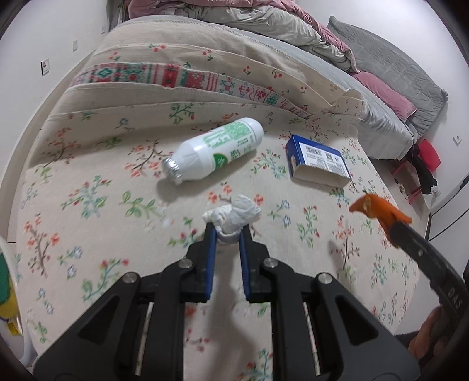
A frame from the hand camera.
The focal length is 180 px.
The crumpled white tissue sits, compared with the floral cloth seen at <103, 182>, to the right in the photo.
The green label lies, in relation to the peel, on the left side of it in the image.
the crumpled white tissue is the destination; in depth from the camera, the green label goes closer
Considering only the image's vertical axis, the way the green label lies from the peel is up.
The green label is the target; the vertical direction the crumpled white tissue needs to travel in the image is up.
